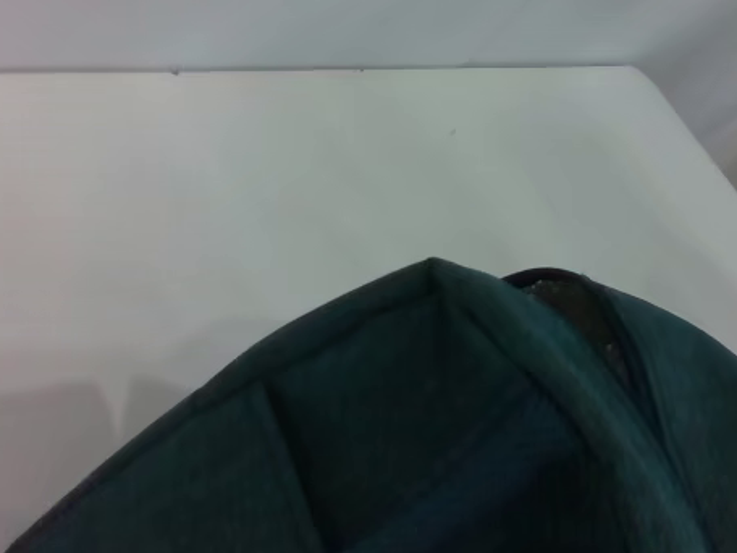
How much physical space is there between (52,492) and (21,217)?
102 millimetres

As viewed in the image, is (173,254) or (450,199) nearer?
(173,254)

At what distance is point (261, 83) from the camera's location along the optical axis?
47.9 cm

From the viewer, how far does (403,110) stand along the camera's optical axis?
543mm

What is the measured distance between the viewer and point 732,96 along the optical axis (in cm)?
104.2

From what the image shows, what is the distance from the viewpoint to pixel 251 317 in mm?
392

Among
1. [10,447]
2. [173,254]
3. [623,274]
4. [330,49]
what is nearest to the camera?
[10,447]

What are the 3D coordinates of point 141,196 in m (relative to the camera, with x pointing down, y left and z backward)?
(-0.032, 0.089, -0.392)

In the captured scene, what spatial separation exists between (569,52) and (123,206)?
1.300ft

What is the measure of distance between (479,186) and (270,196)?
152 mm

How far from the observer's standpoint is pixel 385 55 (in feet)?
1.764

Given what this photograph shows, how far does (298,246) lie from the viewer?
1.417 ft

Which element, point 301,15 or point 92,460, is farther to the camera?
point 301,15

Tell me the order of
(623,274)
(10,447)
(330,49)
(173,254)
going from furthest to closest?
(623,274) → (330,49) → (173,254) → (10,447)

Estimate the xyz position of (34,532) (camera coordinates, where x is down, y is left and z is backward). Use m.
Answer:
(0.071, 0.092, -0.280)

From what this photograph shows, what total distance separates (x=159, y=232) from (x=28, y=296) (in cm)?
6.5

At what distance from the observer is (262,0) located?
427 millimetres

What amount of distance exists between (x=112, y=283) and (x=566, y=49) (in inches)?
16.23

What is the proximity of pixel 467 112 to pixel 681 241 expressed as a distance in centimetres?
18.5

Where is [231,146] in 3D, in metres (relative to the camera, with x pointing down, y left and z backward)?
(-0.058, 0.061, -0.442)

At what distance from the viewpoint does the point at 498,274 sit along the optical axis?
510 millimetres

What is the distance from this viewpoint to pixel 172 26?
1.349 ft

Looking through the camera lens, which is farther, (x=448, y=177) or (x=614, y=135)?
(x=614, y=135)
